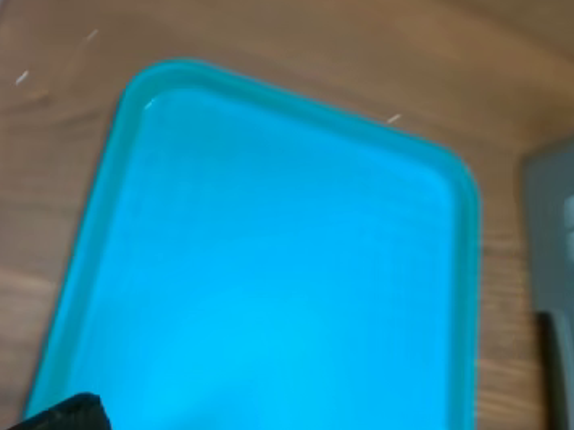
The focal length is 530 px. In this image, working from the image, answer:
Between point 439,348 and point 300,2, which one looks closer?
point 439,348

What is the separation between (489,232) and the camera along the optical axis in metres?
0.471

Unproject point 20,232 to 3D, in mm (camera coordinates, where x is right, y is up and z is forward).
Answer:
(-162, -12, 346)

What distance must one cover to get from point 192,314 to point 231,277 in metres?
0.037

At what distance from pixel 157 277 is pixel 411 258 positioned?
0.664 ft

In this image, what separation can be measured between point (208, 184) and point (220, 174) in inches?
0.46

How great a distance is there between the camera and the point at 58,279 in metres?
0.344

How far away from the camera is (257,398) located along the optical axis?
0.357 meters

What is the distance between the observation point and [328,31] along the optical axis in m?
0.477

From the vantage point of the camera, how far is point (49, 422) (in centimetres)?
8.3

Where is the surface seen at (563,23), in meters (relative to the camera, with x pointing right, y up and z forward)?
(0.304, 0.212, 0.547)

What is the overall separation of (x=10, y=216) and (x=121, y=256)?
0.068 meters

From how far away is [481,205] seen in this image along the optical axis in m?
0.476

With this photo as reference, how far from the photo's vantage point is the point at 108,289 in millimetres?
350

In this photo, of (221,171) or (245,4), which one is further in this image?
(245,4)

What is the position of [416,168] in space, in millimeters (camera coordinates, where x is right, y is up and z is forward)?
(117, 42, 460)

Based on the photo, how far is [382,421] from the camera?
0.379 m

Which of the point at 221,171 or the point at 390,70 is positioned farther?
the point at 390,70

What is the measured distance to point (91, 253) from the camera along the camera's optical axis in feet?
1.136

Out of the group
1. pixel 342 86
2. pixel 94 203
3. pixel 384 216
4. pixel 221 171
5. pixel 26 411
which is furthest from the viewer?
pixel 342 86

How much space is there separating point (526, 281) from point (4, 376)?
41.6 centimetres

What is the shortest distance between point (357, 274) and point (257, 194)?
10.0 cm

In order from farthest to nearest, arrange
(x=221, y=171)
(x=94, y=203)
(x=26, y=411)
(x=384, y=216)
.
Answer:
(x=384, y=216) > (x=221, y=171) > (x=94, y=203) > (x=26, y=411)
